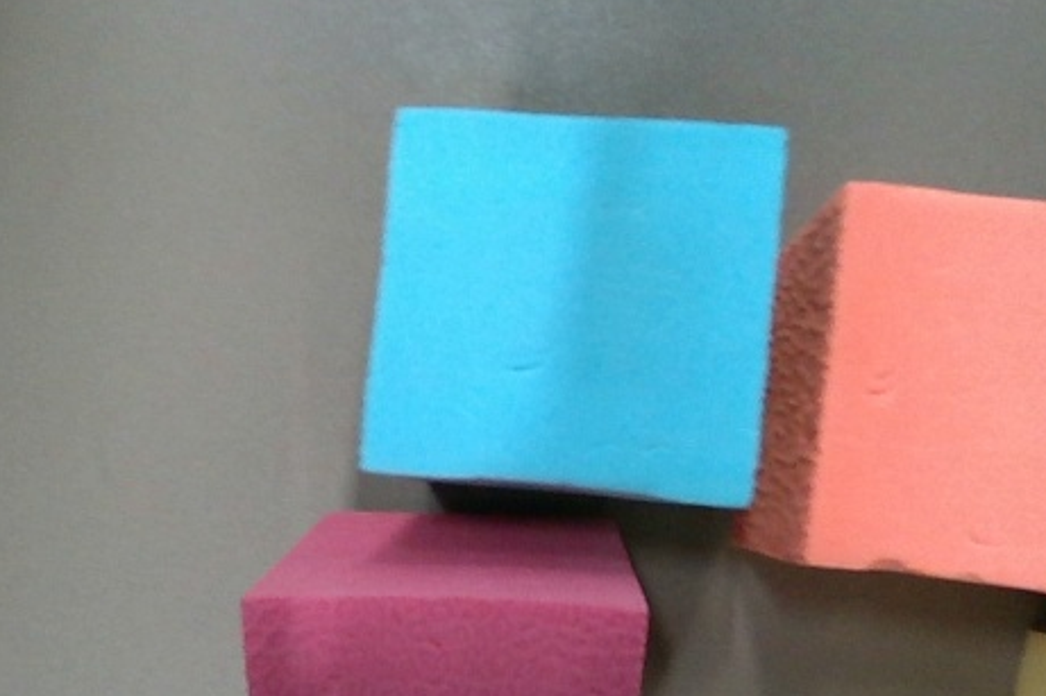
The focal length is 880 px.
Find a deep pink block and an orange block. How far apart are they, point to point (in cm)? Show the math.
Deep pink block: pixel (445, 660), depth ≈ 12.6 cm
Orange block: pixel (994, 395), depth ≈ 12.9 cm
Difference in the image plane ≈ 9.0 cm
Depth difference = 12.9 - 12.6 = 0.3 cm
Total distance = √(difference in the image plane² + depth difference²) = √(9.0² + 0.3²) = 9.0 cm
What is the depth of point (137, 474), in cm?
20.2
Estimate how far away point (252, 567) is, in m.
0.199
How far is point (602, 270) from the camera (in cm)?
13.4
